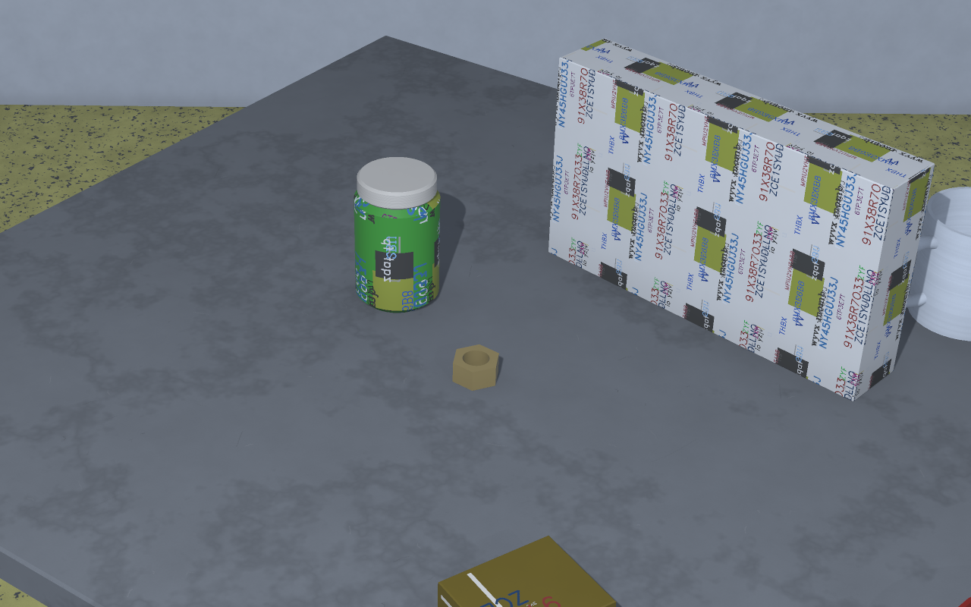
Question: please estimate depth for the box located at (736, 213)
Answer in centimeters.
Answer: Around 118.6cm.

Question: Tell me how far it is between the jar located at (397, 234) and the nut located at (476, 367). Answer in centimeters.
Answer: Around 12.5cm.

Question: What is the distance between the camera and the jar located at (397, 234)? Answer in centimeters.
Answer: Around 121.7cm.

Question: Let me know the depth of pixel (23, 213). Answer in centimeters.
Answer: Around 286.0cm.

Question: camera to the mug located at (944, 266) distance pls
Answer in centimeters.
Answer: Around 123.0cm.

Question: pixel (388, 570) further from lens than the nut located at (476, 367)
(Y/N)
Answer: N.

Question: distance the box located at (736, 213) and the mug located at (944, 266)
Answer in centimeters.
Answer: Around 17.7cm.

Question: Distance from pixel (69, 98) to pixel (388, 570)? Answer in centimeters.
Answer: Around 241.9cm.

